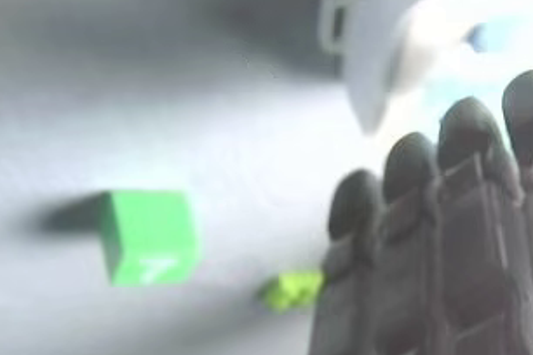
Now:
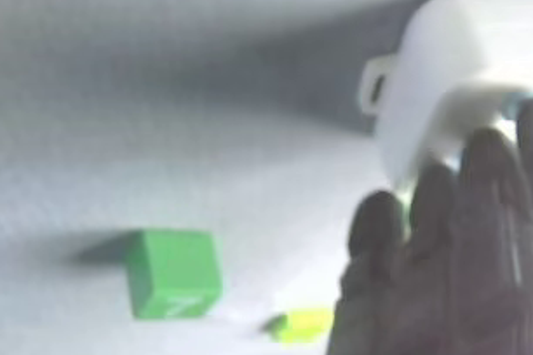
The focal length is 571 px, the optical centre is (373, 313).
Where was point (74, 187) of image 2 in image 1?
[32, 147]
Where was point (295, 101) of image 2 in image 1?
[252, 42]
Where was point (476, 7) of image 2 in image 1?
out of view
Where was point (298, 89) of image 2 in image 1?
[254, 28]
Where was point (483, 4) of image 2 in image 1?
out of view
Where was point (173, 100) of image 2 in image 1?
[121, 46]
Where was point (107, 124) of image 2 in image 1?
[55, 76]
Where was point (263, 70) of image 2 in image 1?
[214, 8]
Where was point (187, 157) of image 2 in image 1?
[146, 109]
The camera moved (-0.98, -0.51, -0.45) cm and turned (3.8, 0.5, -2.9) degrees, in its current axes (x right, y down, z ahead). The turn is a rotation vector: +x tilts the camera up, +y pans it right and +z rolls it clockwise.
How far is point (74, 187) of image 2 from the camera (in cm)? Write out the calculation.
Same point in image 1: (32, 147)
Lens distortion: small
Without the rotation = (32, 147) rotated by (-3.8, -0.5, 2.9) degrees = (39, 170)
Disparity in x = 39 - 74 = -35 px
Pixels from centre = 39 - 373 = -334 px
Depth = (focal length × move right - pixels from centre × move ahead) / disparity = (571 × (-0.98) - (-334) × (-0.45)) / (-35) = (-559.58 - 150.3) / (-35) = -709.88 / (-35) = 20.3 cm
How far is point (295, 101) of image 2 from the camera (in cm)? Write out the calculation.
Same point in image 1: (252, 42)
Lens distortion: small
Without the rotation = (252, 42) rotated by (-3.8, -0.5, 2.9) degrees = (263, 81)
Disparity in x = 263 - 295 = -32 px
Pixels from centre = 263 - 373 = -110 px
Depth = (focal length × move right - pixels from centre × move ahead) / disparity = (571 × (-0.98) - (-110) × (-0.45)) / (-32) = (-559.58 - 49.5) / (-32) = -609.08 / (-32) = 19.0 cm
